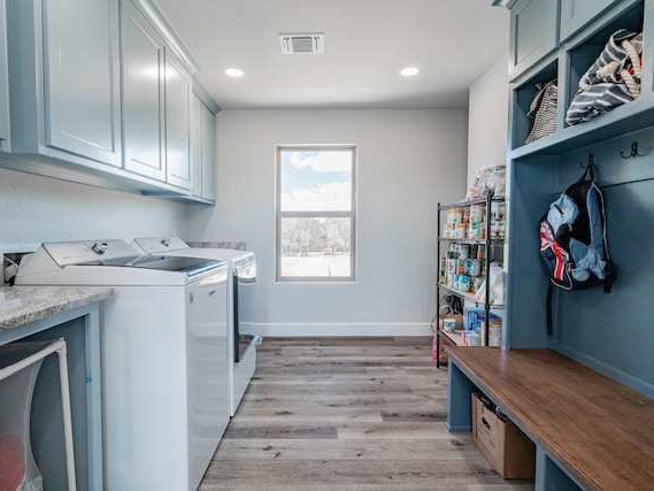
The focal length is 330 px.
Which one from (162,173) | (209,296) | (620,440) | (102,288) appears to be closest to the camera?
(620,440)

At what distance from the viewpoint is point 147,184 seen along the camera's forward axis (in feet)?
6.41

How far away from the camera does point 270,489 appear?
154 cm

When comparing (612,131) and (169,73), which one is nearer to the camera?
(612,131)

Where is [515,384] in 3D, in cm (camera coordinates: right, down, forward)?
(80, 59, 144)

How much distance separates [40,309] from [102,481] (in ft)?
2.95

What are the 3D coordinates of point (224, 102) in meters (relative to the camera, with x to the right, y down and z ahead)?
(-1.03, -1.43, 3.31)

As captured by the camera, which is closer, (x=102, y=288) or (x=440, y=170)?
(x=102, y=288)

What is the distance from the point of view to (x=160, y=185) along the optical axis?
6.68ft

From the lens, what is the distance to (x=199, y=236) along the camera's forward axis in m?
3.55

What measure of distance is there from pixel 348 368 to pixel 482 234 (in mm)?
1519

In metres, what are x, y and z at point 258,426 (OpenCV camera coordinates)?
(-0.42, 1.09, 2.01)

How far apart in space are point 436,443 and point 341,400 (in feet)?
2.19

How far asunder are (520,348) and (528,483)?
24.4 inches

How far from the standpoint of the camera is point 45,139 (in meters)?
1.12

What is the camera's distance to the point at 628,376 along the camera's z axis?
1.40 meters

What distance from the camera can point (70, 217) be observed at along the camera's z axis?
5.80ft

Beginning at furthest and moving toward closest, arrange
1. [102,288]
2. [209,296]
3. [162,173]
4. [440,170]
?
[440,170] > [162,173] > [209,296] > [102,288]

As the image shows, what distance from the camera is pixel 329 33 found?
85.5 inches

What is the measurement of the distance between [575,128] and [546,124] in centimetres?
29

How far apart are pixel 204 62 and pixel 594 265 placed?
2768 mm

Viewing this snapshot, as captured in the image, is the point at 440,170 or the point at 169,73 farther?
the point at 440,170

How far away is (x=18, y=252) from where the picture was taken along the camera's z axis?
145 cm
